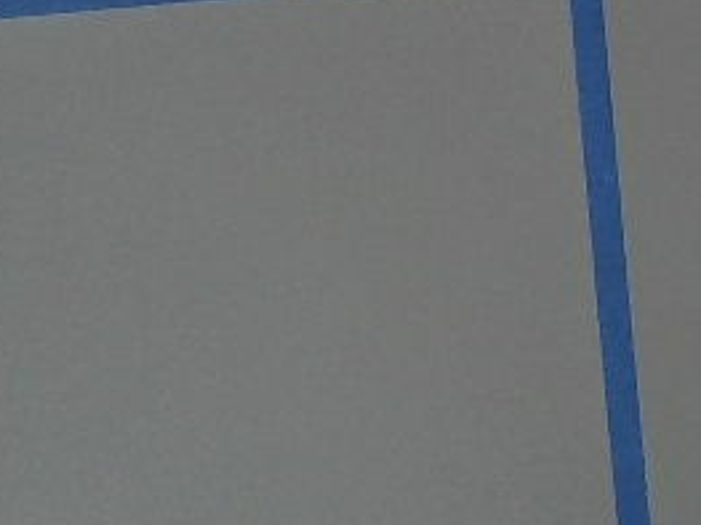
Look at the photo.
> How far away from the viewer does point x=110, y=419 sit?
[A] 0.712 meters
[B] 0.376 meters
[B]
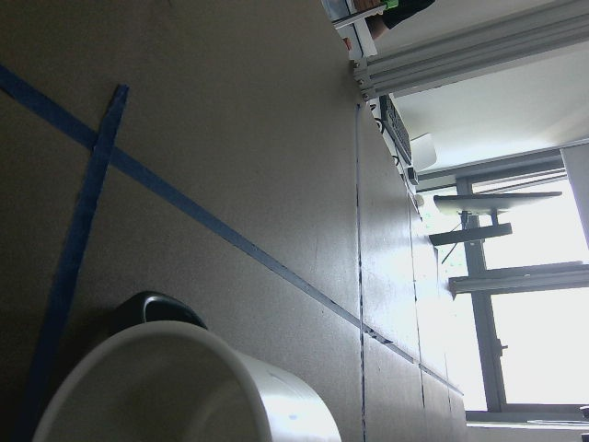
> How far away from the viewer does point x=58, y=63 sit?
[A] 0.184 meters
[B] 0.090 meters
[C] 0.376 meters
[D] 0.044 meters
[A]
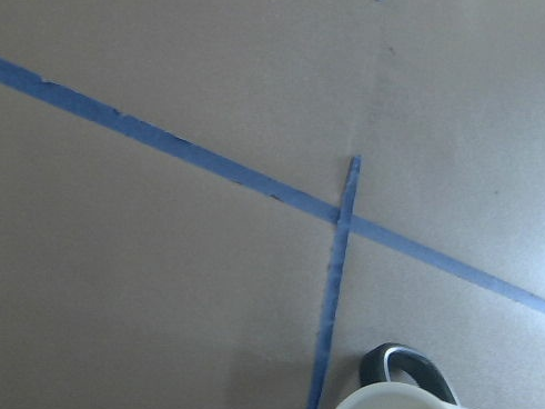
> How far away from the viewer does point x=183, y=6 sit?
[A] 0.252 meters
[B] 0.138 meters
[A]
